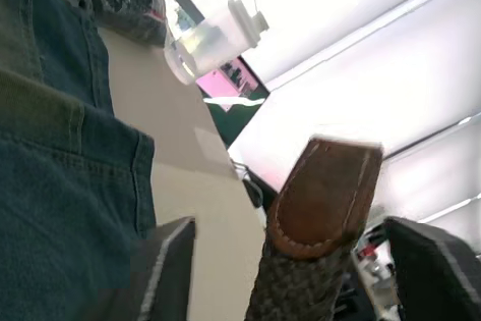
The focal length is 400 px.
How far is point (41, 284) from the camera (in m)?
0.196
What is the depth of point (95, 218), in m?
0.255
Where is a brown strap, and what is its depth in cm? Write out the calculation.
Position in the image: (319, 209)
Edges: (283, 186), (367, 211)
Span in pixels = sqrt((367 - 283)^2 + (211 - 186)^2) = 88 px
True span ≈ 2.1 cm
Depth = focal length * true span / span in pixels = 400 * 2.1 / 88 = 9.5 cm
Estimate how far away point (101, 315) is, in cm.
6.4
